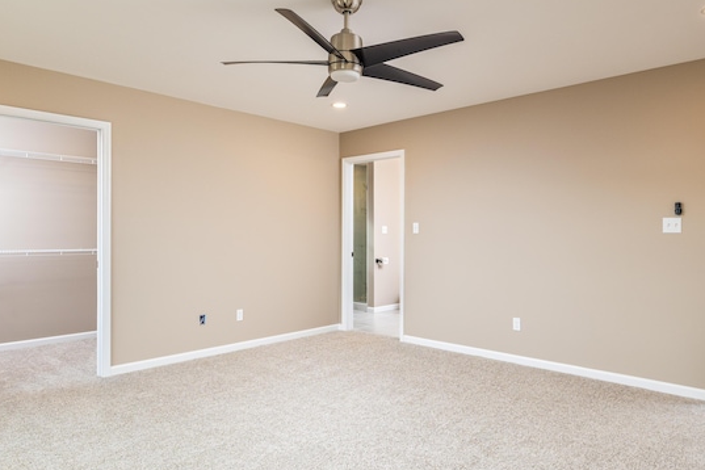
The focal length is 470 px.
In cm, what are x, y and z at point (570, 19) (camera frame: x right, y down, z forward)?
(130, -129, 280)

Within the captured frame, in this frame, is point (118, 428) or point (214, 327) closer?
point (118, 428)

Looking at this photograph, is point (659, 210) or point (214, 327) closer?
point (659, 210)

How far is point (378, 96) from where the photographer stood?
172 inches

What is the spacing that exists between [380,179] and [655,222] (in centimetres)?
438

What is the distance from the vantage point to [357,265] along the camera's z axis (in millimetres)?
7690

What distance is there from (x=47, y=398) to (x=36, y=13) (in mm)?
2645

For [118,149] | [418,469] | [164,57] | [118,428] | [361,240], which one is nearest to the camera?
[418,469]

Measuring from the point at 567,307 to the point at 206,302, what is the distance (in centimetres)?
341

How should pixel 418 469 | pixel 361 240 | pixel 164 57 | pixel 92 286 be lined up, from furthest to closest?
1. pixel 361 240
2. pixel 92 286
3. pixel 164 57
4. pixel 418 469

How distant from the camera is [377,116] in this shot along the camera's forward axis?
5155mm

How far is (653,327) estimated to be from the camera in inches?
144

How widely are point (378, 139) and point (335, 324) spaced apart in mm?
2387

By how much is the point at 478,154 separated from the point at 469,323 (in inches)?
67.8

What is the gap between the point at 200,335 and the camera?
15.1 ft

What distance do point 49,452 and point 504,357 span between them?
3692mm

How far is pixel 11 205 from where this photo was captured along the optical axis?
497cm

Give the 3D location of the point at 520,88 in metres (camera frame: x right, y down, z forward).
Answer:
(1.50, -1.30, 4.18)

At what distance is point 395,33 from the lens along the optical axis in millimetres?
3024

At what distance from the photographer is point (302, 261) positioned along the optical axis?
18.4 feet

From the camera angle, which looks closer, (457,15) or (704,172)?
(457,15)

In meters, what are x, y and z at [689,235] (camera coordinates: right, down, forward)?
(2.53, 0.01, 3.50)

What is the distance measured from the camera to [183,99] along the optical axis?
14.8ft
